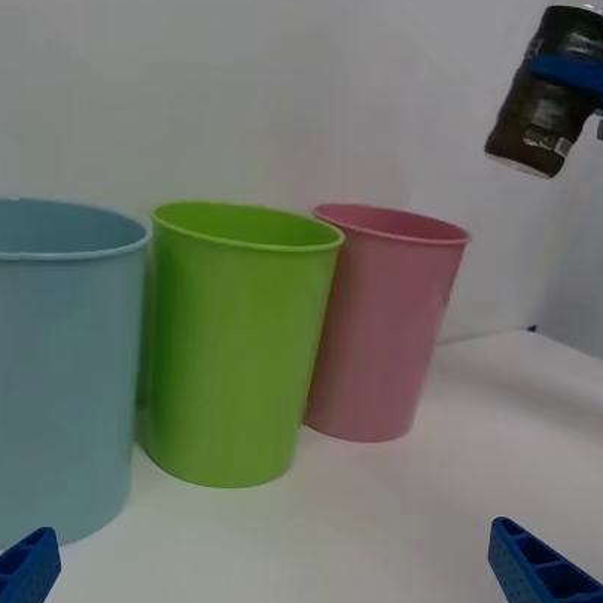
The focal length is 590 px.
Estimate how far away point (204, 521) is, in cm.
46.5
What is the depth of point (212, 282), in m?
0.437
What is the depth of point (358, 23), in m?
0.614
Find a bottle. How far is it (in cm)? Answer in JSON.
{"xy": [584, 34], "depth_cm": 41.1}
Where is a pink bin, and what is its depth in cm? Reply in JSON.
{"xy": [381, 320], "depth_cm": 56.0}
